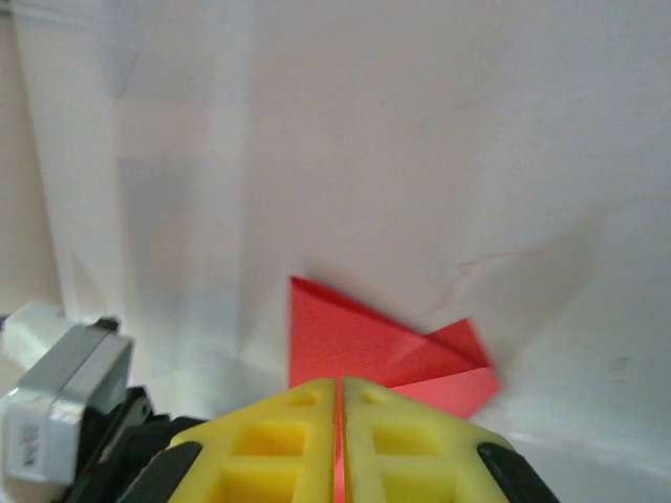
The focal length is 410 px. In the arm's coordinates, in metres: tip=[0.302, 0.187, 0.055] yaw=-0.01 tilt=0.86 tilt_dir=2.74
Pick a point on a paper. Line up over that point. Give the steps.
Paper: at (441, 369)
Spot straight below the gripper: (448, 345)
Offset right in the picture ≈ -0.001 m
Offset up in the picture ≈ -0.009 m
Picture right, in the arm's axes = (cos(yaw), sin(yaw)) = (cos(-0.01), sin(-0.01)) = (1.000, -0.010)
Picture up, in the arm's axes = (-sin(yaw), cos(yaw)) = (0.010, 1.000)
Move = offset right * picture right + offset up * picture up = -0.001 * (1.000, -0.010) + (-0.009) * (0.010, 1.000) = (-0.001, -0.009) m
New position = tip + move = (0.302, 0.187) + (-0.001, -0.009) = (0.301, 0.178) m
Length of the move = sqrt((-0.001)^2 + (-0.009)^2) = 0.009 m
Lined up to begin with (within 0.02 m)? 0.009 < 0.02, so yes
